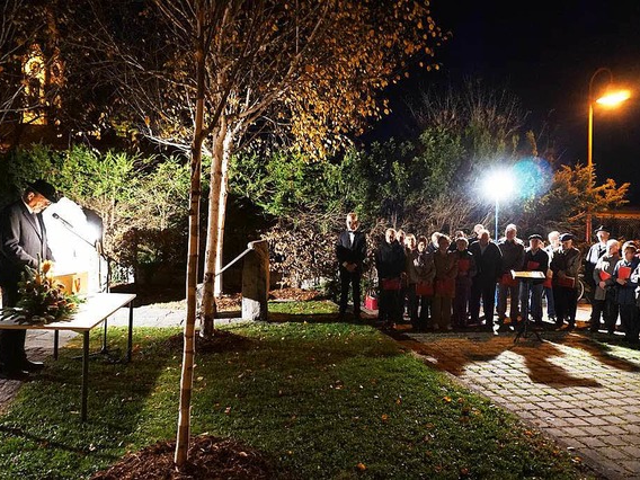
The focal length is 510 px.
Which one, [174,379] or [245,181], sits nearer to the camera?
[174,379]

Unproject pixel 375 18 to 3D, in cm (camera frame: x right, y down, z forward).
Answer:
(99, -394, 906)

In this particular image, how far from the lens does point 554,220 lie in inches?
654

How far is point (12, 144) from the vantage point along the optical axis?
19.7 m

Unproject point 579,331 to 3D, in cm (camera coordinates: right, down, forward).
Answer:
(514, 182, 1010)

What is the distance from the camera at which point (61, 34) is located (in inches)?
410

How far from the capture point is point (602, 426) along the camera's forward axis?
5.11 metres

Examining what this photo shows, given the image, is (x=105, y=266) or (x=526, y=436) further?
(x=105, y=266)

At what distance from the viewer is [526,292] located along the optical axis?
973 cm

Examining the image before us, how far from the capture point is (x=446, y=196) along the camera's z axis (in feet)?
48.4

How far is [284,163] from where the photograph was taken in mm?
14482

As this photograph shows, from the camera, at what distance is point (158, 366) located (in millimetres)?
6481

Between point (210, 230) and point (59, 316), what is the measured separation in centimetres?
301

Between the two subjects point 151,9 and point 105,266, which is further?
point 105,266

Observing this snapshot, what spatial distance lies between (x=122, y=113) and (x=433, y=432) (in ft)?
28.8

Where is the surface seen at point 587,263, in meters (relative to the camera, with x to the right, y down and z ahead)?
(5.77, 0.50, 11.02)

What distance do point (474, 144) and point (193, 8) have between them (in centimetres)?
1088

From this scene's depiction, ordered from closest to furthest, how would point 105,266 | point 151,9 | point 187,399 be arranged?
point 187,399 → point 151,9 → point 105,266

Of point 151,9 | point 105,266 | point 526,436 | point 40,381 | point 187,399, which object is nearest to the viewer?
point 187,399

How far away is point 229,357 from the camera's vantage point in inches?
273

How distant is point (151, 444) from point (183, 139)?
7791mm

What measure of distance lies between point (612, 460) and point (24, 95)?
58.0 ft

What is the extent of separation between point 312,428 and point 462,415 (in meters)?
1.58
